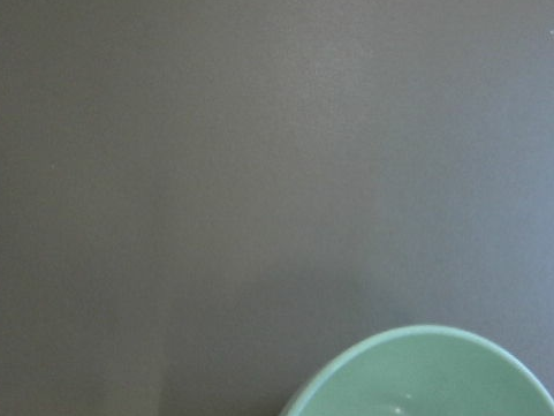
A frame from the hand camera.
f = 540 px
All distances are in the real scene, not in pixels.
Operator: How far is the point at column 174, row 405 located from the point at column 369, row 16?
Robot: 8.5 inches
Operator: what is distance of the point at column 369, row 16 to the camera
Robot: 11.4 inches
Operator: Tell which is farther away: the point at column 415, row 44 or the point at column 175, row 196.
Robot: the point at column 415, row 44
Operator: I need the actual distance from the point at column 90, row 66 to the point at column 93, row 400, not the on-screen one.
Robot: 5.5 inches
Operator: What distance is the point at column 93, row 318 from the camera at?
Robot: 8.3 inches
Operator: I'd like the distance from the camera to the point at column 174, row 405.
Robot: 8.3 inches
Operator: Distance between the point at column 415, row 44 and the point at column 93, row 318 please
Robot: 8.5 inches
Operator: Depth of the point at column 90, row 66 from the viewer?
Robot: 9.3 inches
